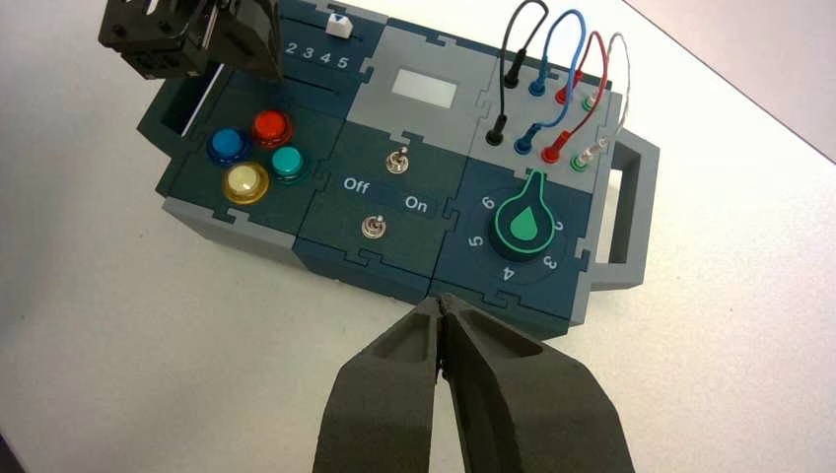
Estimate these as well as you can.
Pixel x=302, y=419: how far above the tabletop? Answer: 0 mm
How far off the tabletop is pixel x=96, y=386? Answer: 0 mm
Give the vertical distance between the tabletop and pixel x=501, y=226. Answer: 106 mm
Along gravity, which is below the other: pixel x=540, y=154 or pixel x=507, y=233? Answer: Pixel x=540, y=154
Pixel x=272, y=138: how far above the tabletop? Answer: 94 mm
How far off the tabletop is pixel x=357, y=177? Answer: 87 mm
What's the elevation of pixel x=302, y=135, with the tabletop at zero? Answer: 88 mm
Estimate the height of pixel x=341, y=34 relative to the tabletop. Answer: 94 mm
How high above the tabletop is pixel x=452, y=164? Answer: 86 mm
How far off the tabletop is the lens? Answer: 372 mm
